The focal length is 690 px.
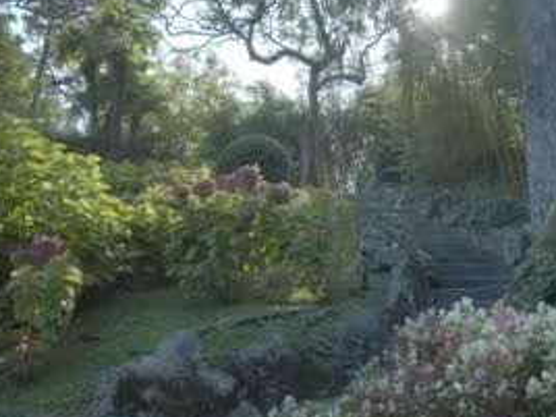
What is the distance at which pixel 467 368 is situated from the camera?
7.53 ft

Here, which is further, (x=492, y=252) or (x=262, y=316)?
(x=492, y=252)

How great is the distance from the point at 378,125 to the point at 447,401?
13196 mm

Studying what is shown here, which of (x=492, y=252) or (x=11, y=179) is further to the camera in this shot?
(x=492, y=252)

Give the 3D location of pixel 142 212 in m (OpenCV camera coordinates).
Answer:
(-0.98, 0.02, 5.04)

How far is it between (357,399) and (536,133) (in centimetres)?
355

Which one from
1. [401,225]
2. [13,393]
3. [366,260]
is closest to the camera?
[13,393]

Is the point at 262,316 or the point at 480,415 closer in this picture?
the point at 480,415

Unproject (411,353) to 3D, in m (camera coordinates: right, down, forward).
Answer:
(0.50, 0.54, 2.60)

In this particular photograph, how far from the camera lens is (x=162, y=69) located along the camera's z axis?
21.4m

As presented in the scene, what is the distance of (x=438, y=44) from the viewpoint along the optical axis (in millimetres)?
8455

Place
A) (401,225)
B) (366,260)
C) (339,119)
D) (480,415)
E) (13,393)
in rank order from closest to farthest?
(480,415)
(13,393)
(366,260)
(401,225)
(339,119)

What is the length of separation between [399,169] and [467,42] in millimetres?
4237

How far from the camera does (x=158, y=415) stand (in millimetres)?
3333

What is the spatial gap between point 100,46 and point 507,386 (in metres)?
17.7

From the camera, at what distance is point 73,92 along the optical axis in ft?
77.1

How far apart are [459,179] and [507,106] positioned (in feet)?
5.46

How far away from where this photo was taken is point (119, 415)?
10.8 feet

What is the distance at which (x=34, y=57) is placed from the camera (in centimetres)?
2328

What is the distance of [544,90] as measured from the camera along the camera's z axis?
5.31 meters

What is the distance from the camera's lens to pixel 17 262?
3.71 meters

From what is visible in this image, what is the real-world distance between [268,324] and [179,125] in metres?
19.2

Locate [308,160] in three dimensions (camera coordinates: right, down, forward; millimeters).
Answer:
(509, -806, 11430)
